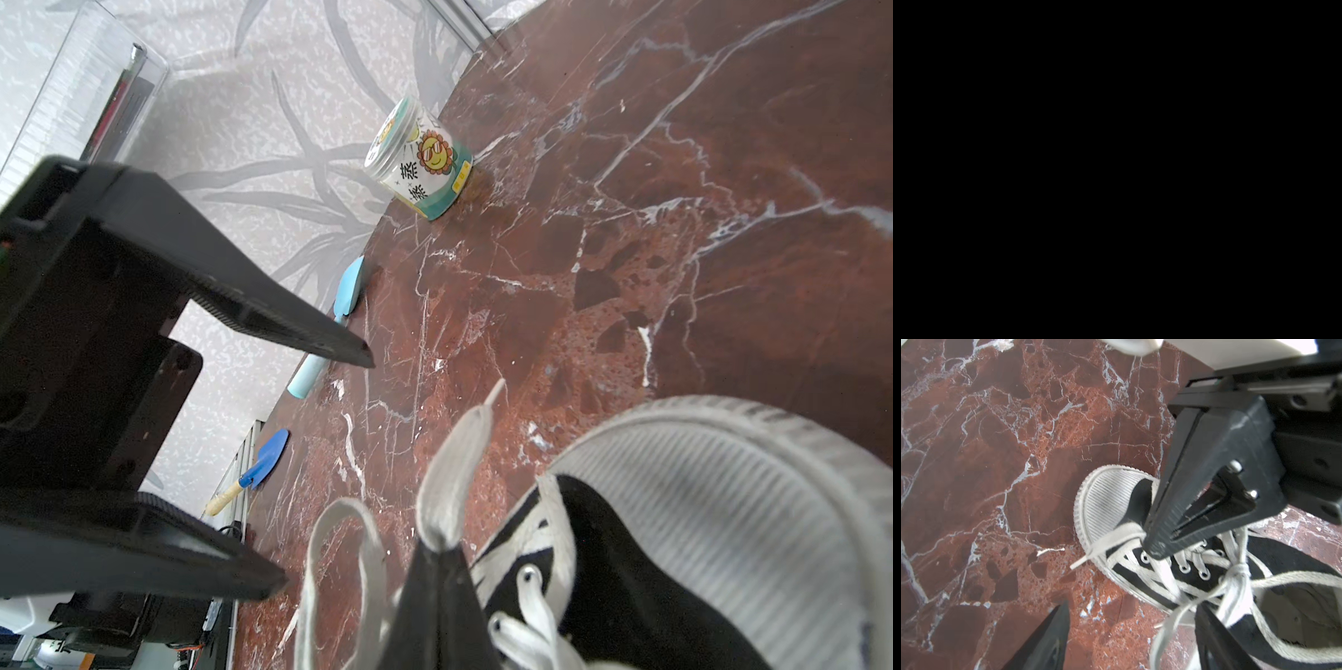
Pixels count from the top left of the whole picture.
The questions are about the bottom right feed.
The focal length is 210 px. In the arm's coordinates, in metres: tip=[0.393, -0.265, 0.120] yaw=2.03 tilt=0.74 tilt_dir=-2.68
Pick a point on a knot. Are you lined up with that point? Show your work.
Knot: at (1238, 570)
Going straight down, the gripper lands at: (1130, 594)
Gap right in the image ≈ 0.072 m
Gap up in the image ≈ 0.017 m
Image right, in the arm's axes = (cos(yaw), sin(yaw)) = (cos(2.03), sin(2.03)) = (-0.443, 0.896)
Image up, in the arm's axes = (-sin(yaw), cos(yaw)) = (-0.896, -0.443)
Move = gap right × image right + gap up × image up = 0.072 × (-0.443, 0.896) + 0.017 × (-0.896, -0.443) = (-0.047, 0.057) m
New position = tip + move = (0.393, -0.265) + (-0.047, 0.057) = (0.346, -0.208) m
Distance to move = √((-0.047)² + 0.057²) = 0.074 m
Lined up (within 0.02 m)? 0.074 ≥ 0.02, so no
